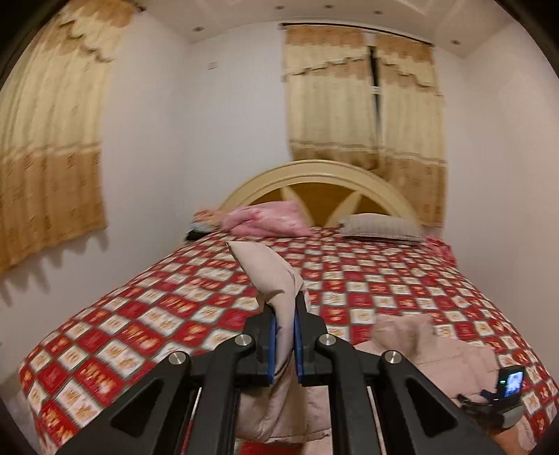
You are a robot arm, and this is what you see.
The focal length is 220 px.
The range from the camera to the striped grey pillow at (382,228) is 1.34m.
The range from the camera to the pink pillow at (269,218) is 1.39m.
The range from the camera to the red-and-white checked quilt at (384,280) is 0.84m.
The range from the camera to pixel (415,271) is 0.92m.
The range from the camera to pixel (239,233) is 1.40m.
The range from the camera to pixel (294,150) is 1.69m.
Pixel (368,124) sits 1.47m from the camera.
